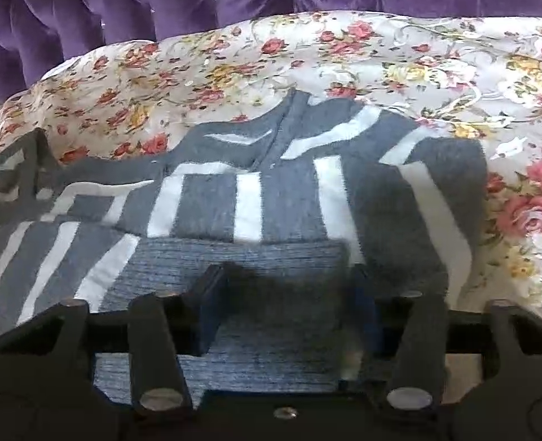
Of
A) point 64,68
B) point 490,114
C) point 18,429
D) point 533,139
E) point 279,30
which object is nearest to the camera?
point 18,429

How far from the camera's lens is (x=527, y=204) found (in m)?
0.162

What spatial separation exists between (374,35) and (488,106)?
0.481ft

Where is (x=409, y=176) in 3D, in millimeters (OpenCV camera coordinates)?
(62, -19, 180)

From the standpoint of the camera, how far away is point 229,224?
18.8cm

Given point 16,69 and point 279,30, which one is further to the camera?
point 16,69

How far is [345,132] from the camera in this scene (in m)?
0.219

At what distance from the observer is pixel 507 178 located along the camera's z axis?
17.6 cm

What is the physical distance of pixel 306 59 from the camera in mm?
325

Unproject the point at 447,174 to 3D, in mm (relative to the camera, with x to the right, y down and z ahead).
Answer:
(78, -19, 175)

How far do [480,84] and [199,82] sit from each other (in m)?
0.229

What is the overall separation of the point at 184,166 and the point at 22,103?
0.384 metres

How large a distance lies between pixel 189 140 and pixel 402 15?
0.768 feet

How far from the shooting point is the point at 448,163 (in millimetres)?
178

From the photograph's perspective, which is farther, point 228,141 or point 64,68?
point 64,68

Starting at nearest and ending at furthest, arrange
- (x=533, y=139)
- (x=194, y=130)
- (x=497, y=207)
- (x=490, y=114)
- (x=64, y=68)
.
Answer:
(x=497, y=207), (x=533, y=139), (x=490, y=114), (x=194, y=130), (x=64, y=68)

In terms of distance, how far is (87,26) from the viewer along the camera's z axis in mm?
501

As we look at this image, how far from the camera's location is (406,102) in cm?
24.4

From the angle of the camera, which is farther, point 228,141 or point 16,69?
point 16,69

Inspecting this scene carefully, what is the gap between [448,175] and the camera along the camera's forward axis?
0.174 meters

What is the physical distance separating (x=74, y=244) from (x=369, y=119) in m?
0.166

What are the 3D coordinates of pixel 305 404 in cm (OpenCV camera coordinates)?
(0.5, 2.8, 6.0)

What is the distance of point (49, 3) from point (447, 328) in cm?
64.0
